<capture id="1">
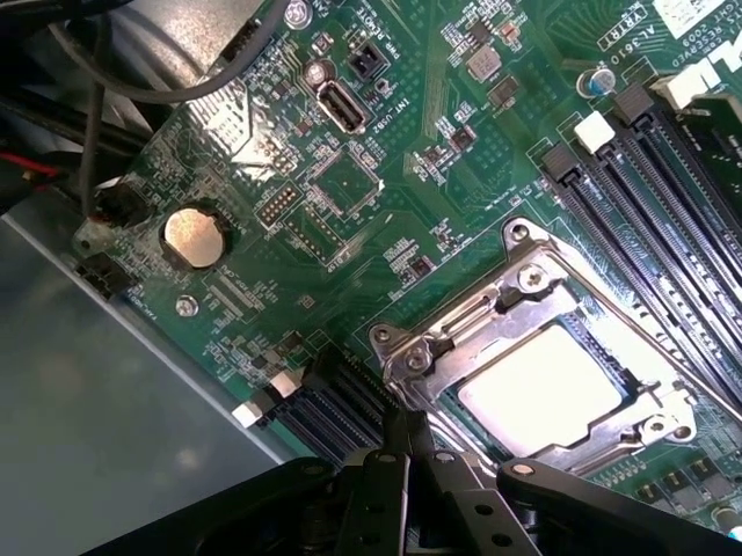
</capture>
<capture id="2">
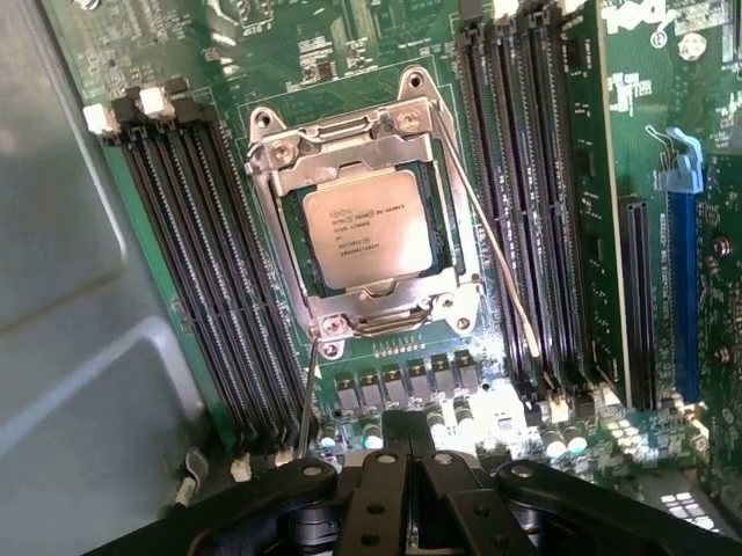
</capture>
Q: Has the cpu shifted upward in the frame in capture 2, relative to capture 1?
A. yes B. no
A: A
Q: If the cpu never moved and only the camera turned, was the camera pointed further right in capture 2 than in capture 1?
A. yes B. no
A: A
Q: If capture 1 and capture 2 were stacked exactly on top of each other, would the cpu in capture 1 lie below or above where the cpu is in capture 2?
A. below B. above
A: A
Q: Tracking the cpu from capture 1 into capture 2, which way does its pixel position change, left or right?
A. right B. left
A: B
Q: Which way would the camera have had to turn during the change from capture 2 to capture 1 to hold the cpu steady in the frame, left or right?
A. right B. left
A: A
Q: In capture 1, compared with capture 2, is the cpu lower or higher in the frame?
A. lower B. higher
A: A
